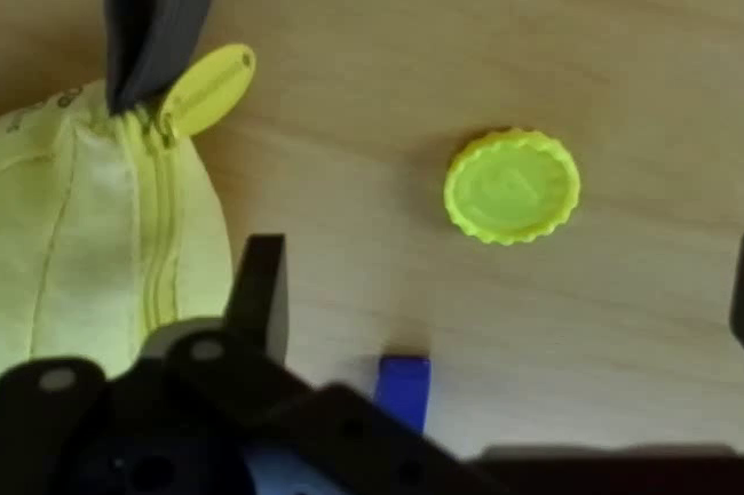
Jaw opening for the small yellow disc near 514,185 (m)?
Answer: That'd be about 0.032m.
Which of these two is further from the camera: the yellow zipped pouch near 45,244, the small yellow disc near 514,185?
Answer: I'd go with the small yellow disc.
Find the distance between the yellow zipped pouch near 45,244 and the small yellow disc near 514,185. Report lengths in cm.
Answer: Around 10.6cm, point to point.
